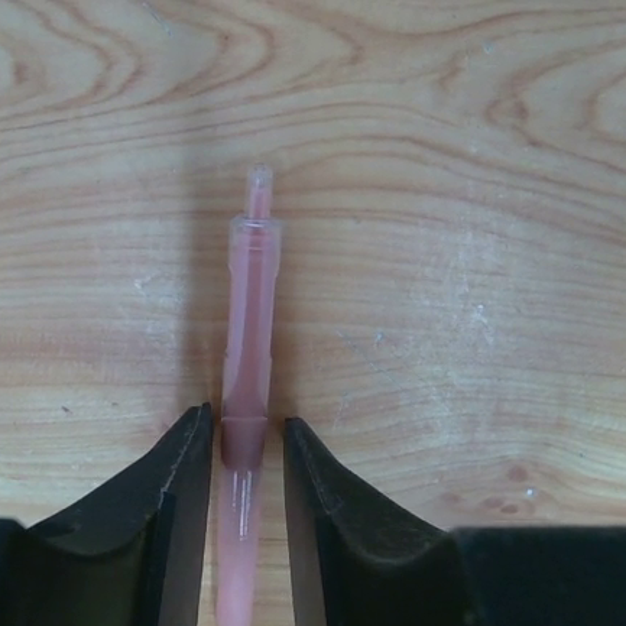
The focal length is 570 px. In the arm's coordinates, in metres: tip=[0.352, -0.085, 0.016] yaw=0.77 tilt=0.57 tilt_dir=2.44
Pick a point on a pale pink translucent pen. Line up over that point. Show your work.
Pale pink translucent pen: pixel (253, 232)
Spot straight below the gripper: (244, 422)
Offset right in the picture ≈ 0.001 m
Offset up in the picture ≈ 0.050 m
Picture right, in the arm's axes = (cos(yaw), sin(yaw)) = (cos(0.77), sin(0.77)) = (0.718, 0.696)
Picture up, in the arm's axes = (-sin(yaw), cos(yaw)) = (-0.696, 0.718)
Move = offset right × picture right + offset up × picture up = 0.001 × (0.718, 0.696) + 0.050 × (-0.696, 0.718) = (-0.034, 0.037) m
Target = tip + move = (0.352, -0.085) + (-0.034, 0.037) = (0.318, -0.048) m
Distance to move = √((-0.034)² + 0.037²) = 0.050 m
Lined up to begin with (within 0.02 m)? 0.050 ≥ 0.02, so no
